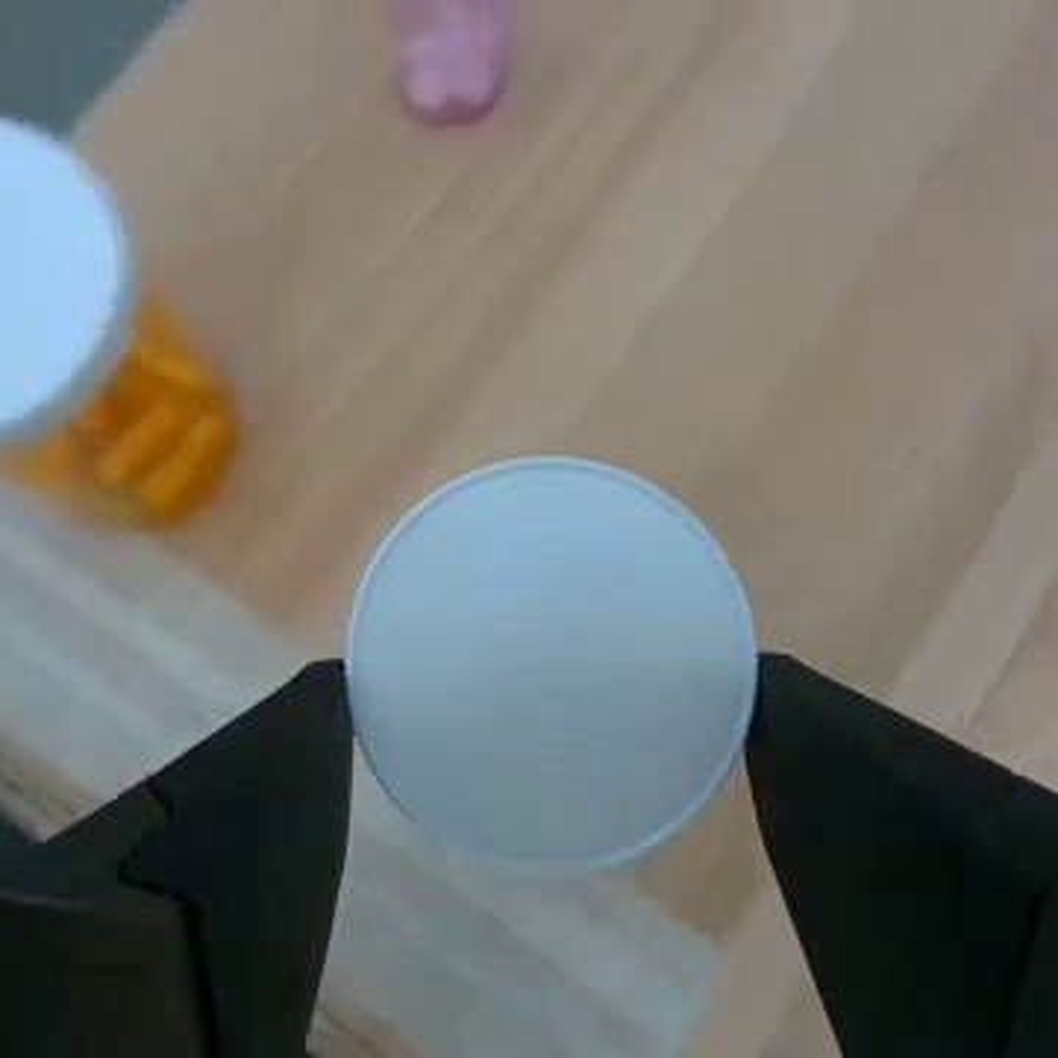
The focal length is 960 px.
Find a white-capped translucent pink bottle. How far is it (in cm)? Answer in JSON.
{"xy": [451, 54], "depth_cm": 19.4}
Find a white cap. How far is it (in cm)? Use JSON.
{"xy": [553, 665], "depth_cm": 10.0}
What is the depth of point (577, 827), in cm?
9.8
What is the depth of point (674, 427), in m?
0.179
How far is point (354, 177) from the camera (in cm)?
19.1
